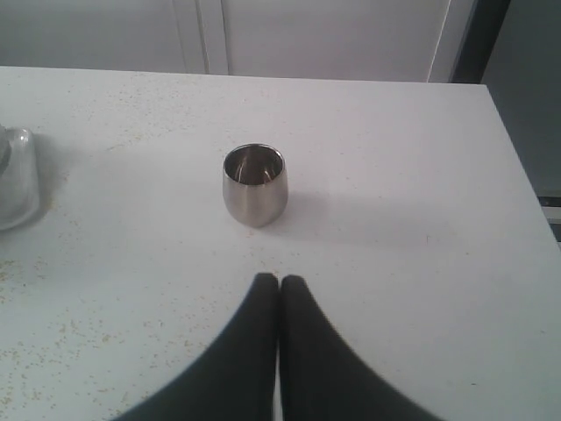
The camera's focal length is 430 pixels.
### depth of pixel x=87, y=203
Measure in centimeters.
Estimated at 53.4 centimeters.

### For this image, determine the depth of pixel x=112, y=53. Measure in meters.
The camera is 1.164 meters from pixel x=112, y=53.

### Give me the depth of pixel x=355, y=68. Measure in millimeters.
I'd say 1130 millimeters.

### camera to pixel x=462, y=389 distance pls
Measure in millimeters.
373 millimeters or so.

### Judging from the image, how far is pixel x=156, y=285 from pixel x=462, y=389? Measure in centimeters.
About 30.3 centimeters apart.

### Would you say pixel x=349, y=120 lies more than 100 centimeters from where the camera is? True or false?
False

